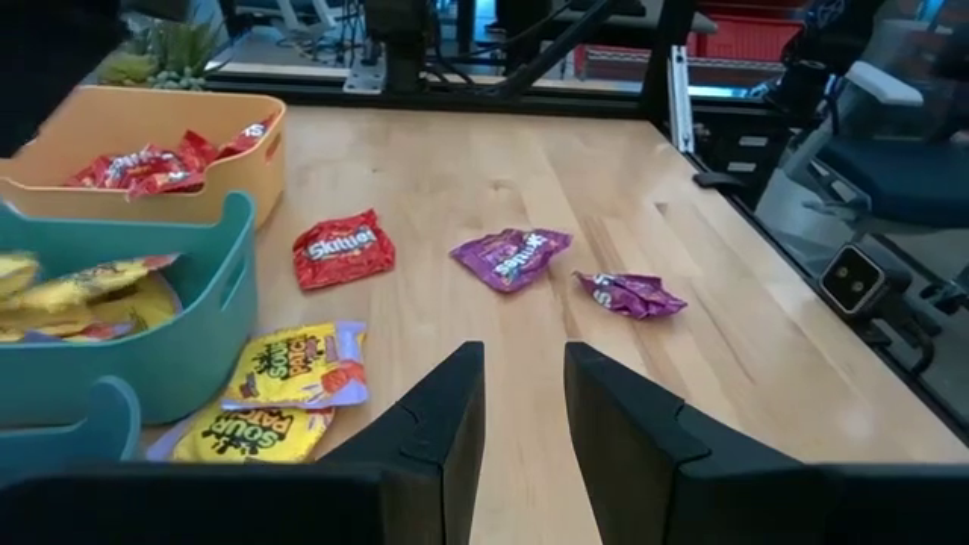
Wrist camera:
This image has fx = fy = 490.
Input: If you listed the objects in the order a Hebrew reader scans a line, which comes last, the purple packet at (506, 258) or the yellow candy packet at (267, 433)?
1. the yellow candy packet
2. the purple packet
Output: 1
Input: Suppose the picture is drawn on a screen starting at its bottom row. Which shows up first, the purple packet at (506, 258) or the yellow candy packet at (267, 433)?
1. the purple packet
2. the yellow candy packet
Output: 2
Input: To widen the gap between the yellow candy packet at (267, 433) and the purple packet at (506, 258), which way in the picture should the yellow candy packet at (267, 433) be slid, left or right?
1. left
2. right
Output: 1
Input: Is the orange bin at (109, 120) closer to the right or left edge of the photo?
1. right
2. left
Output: 2
